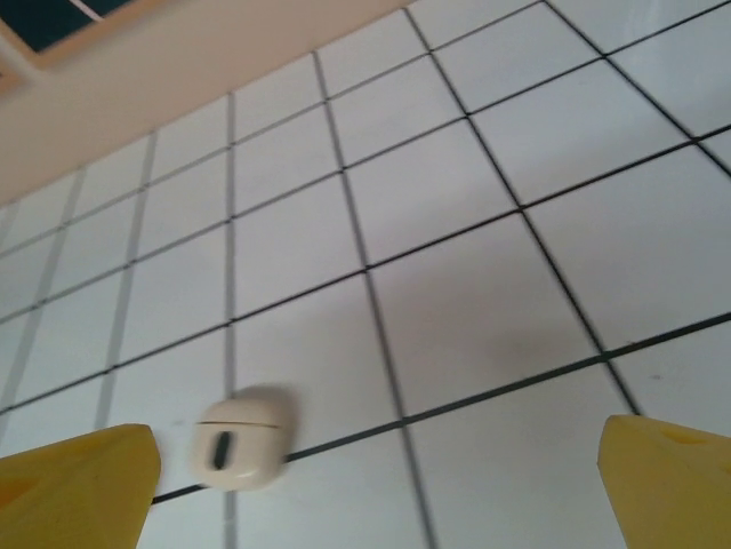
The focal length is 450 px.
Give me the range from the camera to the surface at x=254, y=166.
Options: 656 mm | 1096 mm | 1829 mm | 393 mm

393 mm

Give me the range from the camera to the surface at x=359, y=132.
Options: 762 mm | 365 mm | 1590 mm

365 mm

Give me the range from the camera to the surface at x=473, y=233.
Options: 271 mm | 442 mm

271 mm

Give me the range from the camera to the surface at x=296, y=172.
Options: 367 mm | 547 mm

367 mm

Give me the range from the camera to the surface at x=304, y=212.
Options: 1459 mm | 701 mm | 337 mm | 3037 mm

337 mm

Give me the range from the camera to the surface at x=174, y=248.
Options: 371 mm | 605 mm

371 mm

